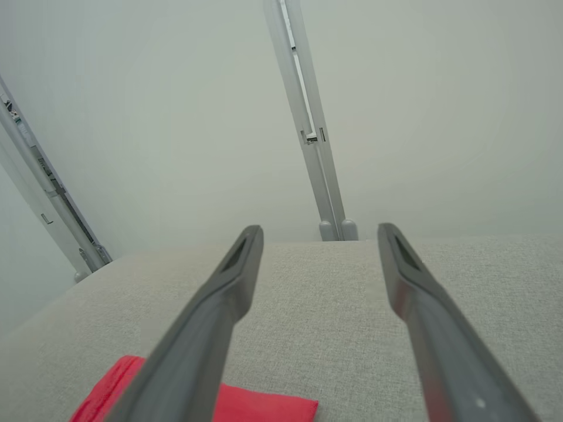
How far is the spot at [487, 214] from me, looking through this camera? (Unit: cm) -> about 64.7 cm
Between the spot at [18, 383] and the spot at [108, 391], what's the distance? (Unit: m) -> about 0.227 m
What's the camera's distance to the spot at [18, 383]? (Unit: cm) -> about 40.5 cm
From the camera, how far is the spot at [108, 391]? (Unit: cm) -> about 29.2 cm
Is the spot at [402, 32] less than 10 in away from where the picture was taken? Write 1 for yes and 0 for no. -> 0
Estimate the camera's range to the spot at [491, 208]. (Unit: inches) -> about 25.1 in
